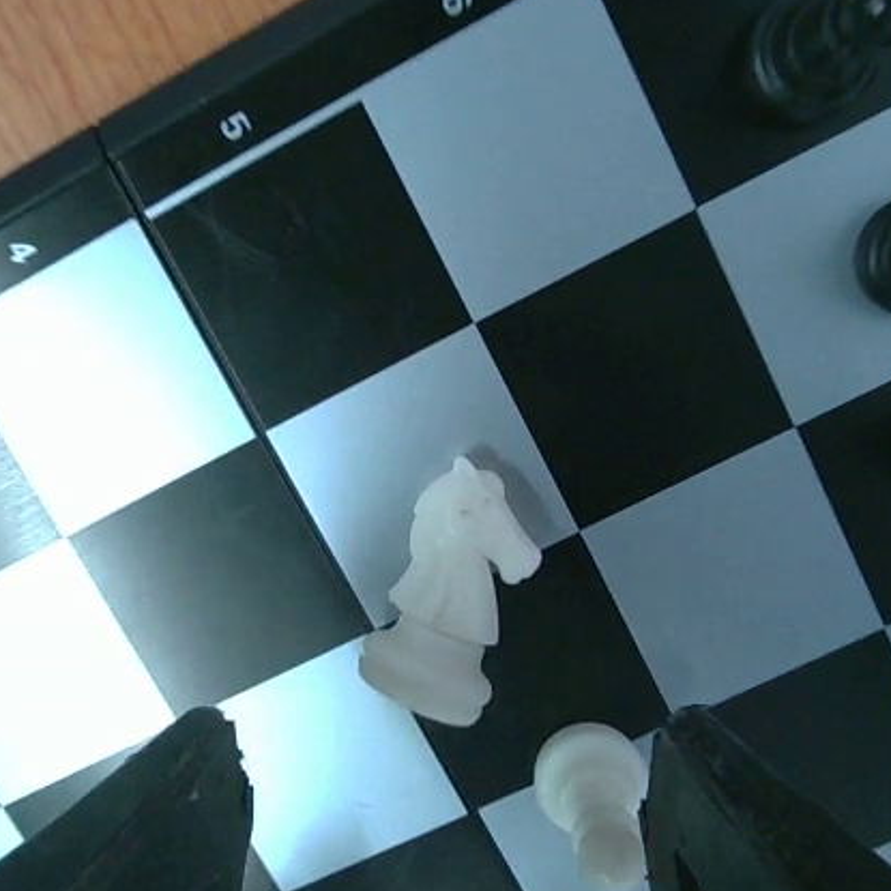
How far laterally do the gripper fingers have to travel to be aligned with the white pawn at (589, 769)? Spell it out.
Nineteen millimetres right

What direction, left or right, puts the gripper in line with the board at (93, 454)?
Left

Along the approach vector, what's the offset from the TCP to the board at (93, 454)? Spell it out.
Thirty-two millimetres

